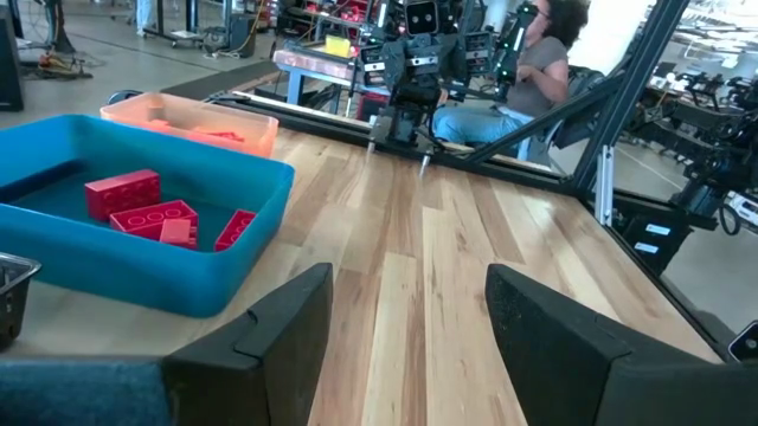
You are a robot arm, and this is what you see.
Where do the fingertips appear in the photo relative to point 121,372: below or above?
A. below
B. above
B.

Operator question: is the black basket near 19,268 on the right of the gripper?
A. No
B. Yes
A.

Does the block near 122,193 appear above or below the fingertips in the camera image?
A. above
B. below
A.

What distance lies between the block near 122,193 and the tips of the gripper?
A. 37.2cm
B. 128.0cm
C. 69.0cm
A.

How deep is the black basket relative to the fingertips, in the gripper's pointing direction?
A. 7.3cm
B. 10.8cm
B.

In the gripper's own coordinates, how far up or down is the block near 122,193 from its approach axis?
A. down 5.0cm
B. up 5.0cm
A.

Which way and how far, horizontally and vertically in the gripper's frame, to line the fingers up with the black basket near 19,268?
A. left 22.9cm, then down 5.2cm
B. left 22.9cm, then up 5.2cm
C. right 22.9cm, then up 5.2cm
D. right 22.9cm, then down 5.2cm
A.

